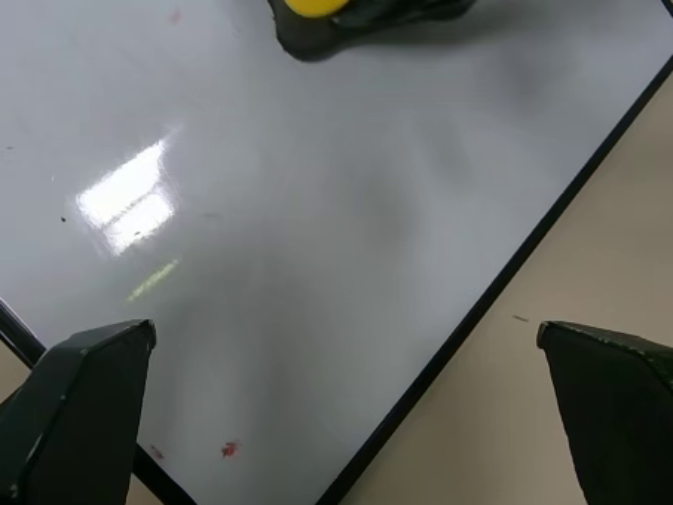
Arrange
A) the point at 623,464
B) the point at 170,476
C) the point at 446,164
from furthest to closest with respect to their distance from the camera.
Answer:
the point at 446,164 > the point at 170,476 > the point at 623,464

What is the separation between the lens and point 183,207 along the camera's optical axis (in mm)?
139

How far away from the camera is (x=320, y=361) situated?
0.144 meters

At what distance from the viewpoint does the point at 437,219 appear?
170mm

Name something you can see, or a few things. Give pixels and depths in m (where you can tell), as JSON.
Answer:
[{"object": "tan desk", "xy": [657, 201]}, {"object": "whiteboard", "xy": [272, 213], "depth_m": 0.148}]

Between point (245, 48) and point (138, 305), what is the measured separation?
7.3 centimetres

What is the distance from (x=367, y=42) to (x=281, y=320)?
8.3cm

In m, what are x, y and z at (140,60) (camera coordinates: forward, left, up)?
(0.142, 0.047, 0.047)

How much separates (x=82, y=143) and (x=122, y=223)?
0.020 metres

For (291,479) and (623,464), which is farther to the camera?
(291,479)

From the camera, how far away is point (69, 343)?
7.9 cm

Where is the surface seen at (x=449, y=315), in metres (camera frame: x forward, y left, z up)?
(0.165, -0.031, -0.018)

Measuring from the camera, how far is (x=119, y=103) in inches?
5.41

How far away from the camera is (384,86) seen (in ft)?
0.555

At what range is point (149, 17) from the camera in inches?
5.69

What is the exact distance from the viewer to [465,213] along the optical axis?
175 mm

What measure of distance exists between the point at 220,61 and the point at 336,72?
0.106 ft

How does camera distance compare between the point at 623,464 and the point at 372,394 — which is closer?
the point at 623,464
